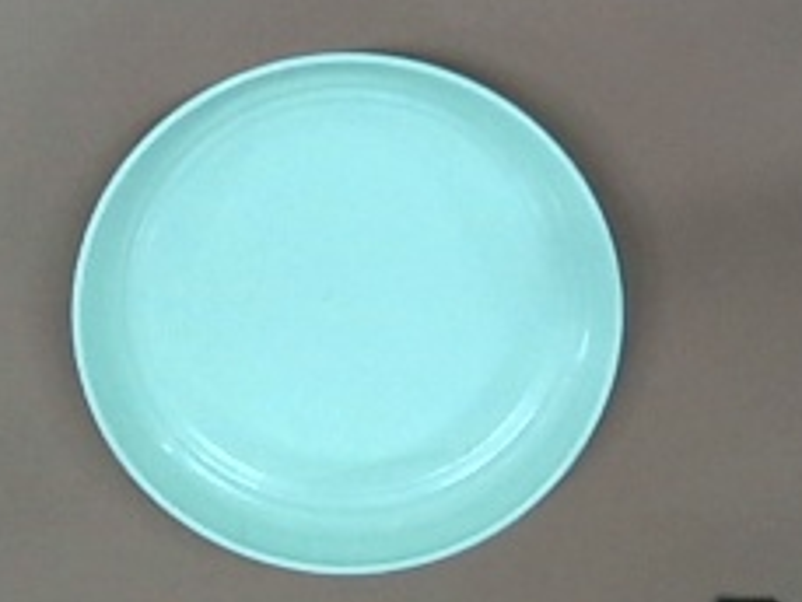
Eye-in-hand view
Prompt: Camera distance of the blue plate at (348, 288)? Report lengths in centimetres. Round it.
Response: I'd estimate 51cm.

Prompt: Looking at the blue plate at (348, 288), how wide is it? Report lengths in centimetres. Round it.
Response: Best guess: 20cm.

